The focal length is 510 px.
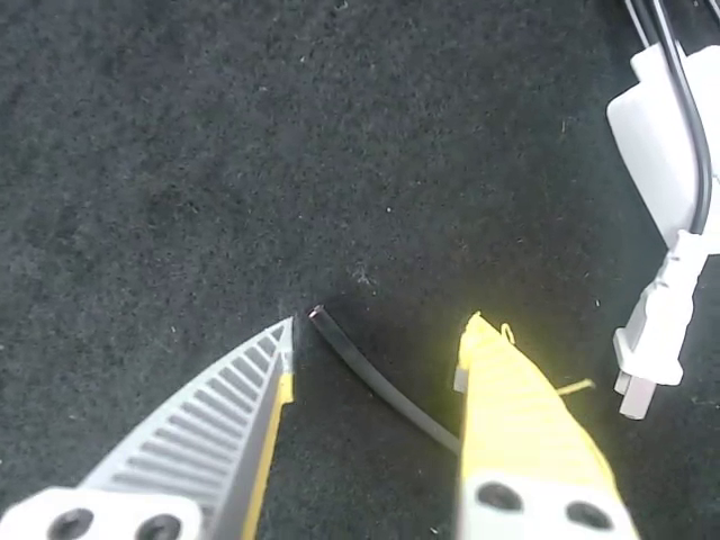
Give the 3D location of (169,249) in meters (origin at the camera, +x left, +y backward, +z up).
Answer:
(0.045, -0.129, 0.003)

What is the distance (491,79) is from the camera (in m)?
0.134

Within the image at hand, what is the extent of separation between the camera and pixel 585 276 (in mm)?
144

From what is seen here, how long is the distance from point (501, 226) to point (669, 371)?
0.054 metres

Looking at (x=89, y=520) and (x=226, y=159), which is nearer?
(x=89, y=520)

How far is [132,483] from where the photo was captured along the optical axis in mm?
75

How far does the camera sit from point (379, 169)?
0.133 meters

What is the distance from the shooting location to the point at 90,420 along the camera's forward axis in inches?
5.18

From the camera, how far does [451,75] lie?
13.3 cm

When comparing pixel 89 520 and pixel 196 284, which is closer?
pixel 89 520

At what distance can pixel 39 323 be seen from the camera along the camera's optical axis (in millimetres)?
128

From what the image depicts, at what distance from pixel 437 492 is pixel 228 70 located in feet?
0.414

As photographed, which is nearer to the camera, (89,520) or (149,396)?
(89,520)

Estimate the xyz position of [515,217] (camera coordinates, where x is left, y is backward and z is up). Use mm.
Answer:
(-46, -139, 12)

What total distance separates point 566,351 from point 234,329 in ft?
0.304

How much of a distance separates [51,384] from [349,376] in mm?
76

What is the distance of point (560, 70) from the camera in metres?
0.136

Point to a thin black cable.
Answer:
[372,377]
